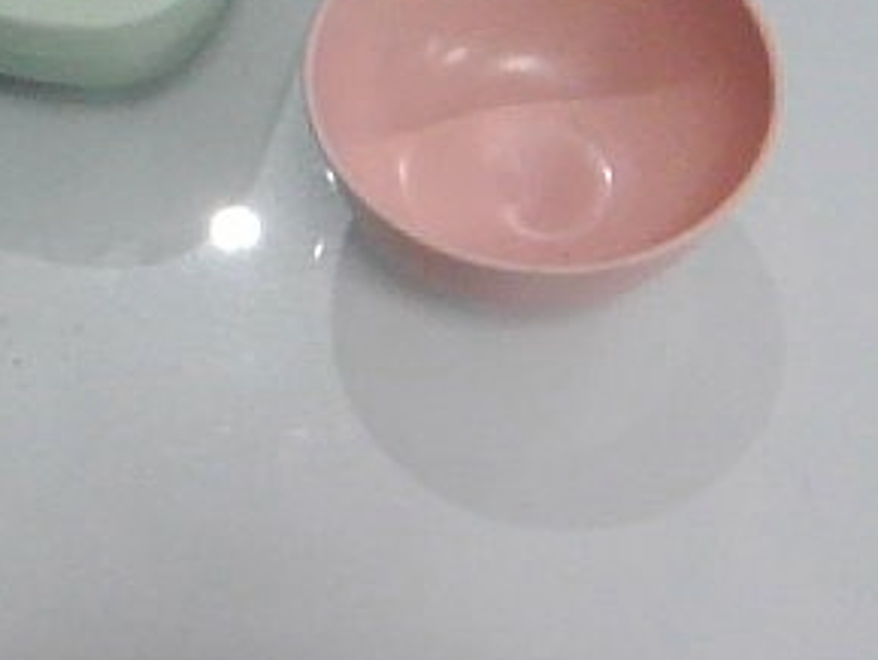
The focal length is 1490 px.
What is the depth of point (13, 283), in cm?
45.5
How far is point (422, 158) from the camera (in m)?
0.468
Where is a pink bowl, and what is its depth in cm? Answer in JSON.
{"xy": [540, 77], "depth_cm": 47.3}
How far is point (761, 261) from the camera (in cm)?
46.1
